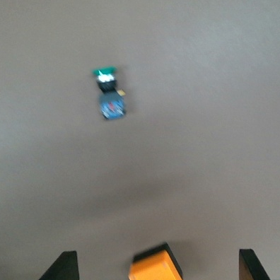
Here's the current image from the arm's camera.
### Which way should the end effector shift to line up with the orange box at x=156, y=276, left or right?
Left

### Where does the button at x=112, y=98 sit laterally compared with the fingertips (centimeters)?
8.8 centimeters to the left

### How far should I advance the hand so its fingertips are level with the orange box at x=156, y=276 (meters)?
0.281 meters

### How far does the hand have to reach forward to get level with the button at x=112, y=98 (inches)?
11.0 inches

